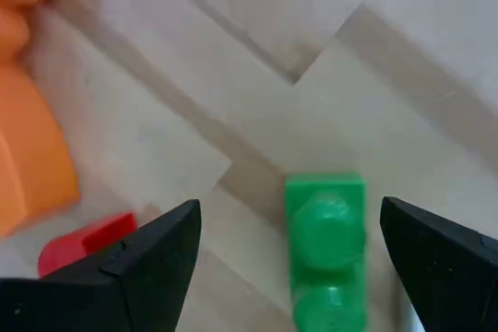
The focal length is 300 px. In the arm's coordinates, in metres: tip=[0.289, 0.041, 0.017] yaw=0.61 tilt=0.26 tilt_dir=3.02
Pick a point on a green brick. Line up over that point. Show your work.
Green brick: pixel (325, 242)
Going straight down, the gripper lands at: (299, 216)
Offset right in the image ≈ 0.010 m
Offset up in the image ≈ -0.006 m
Image right, in the arm's axes = (cos(yaw), sin(yaw)) = (cos(0.61), sin(0.61)) = (0.820, 0.573)
Image up, in the arm's axes = (-sin(yaw), cos(yaw)) = (-0.573, 0.820)
Move = offset right * image right + offset up * image up = 0.010 * (0.820, 0.573) + (-0.006) * (-0.573, 0.820) = (0.012, 0.001) m
New position = tip + move = (0.289, 0.041) + (0.012, 0.001) = (0.301, 0.042) m
Distance to move = sqrt(0.012^2 + 0.001^2) = 0.012 m
Lined up before the move (within 0.02 m)? 0.012 < 0.02, so yes
